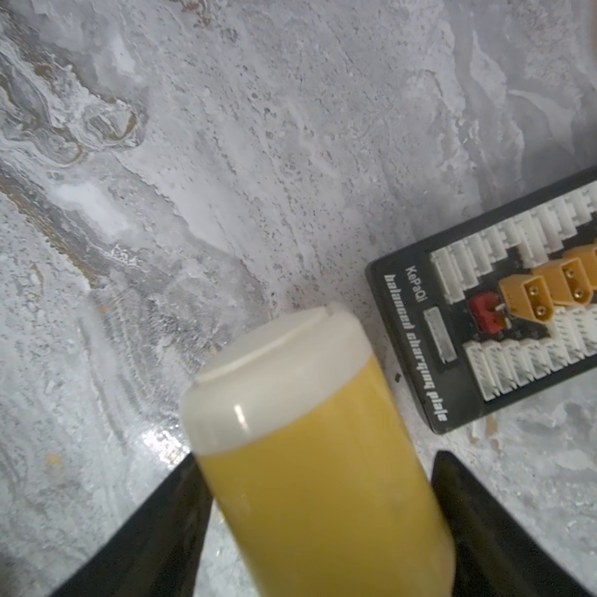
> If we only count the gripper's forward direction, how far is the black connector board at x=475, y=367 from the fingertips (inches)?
1.5 in.
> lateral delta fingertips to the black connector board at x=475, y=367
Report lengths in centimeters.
5.9 cm to the right, roughly.
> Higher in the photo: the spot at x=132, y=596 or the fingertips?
The fingertips are higher in the photo.
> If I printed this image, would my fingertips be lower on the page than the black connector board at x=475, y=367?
Yes.
